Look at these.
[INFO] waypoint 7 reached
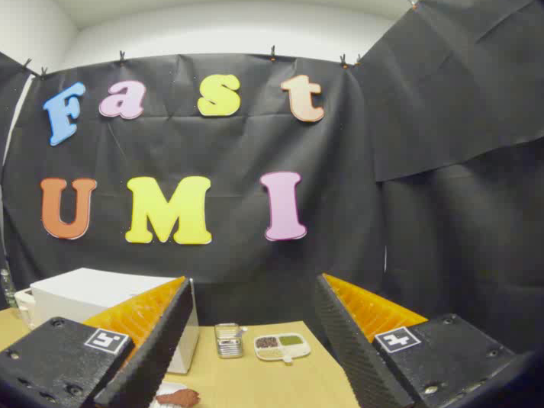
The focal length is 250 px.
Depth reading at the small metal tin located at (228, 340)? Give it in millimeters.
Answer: 631
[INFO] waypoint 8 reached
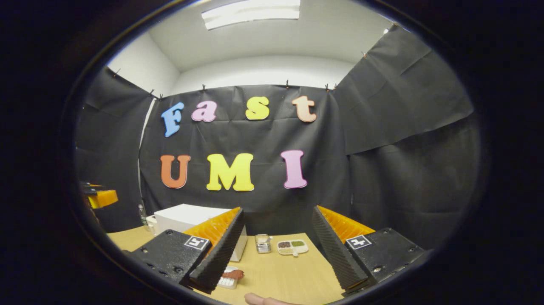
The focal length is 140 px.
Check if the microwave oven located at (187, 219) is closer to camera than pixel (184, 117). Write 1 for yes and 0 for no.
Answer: 1
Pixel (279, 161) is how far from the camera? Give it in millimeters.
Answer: 963
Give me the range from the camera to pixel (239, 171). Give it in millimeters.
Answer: 954
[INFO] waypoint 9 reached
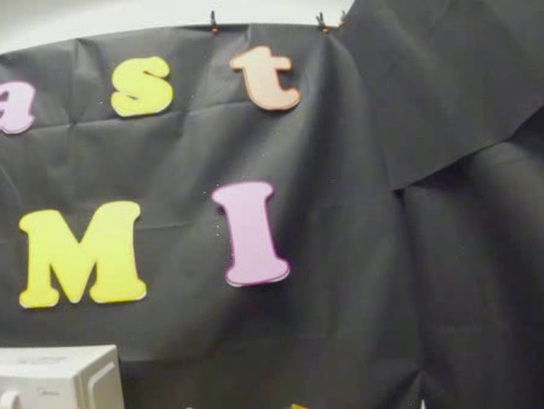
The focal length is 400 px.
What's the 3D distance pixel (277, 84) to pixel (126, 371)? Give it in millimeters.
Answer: 1032
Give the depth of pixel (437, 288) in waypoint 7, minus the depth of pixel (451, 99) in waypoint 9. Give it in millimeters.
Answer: -151
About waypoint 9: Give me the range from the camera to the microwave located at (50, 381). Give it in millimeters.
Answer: 417
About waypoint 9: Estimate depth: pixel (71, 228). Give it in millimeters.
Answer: 959
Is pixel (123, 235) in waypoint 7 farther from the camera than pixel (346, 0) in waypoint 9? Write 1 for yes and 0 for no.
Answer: 0
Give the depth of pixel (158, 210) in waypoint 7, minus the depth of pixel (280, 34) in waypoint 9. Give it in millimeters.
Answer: -337
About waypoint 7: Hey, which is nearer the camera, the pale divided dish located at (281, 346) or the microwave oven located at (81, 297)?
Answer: microwave oven
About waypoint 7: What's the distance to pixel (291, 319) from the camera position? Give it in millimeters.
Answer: 920
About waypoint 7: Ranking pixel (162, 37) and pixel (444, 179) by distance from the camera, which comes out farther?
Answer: pixel (162, 37)
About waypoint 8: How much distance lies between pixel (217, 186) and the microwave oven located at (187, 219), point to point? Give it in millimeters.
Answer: 464
